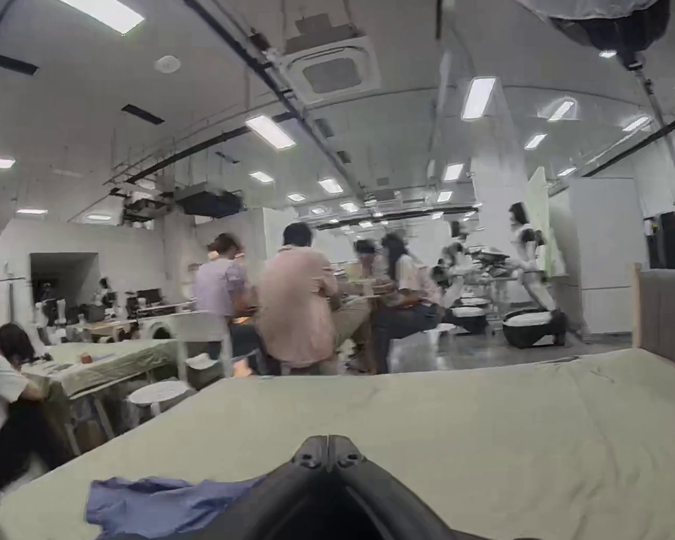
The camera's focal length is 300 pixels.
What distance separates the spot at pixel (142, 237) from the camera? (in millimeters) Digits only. 6651
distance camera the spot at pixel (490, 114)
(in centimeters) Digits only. 532.6
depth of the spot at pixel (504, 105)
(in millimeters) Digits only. 5172
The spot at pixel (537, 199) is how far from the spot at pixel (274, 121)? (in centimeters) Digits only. 388.1
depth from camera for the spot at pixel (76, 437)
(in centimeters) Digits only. 104.0
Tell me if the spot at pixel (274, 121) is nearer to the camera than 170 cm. No
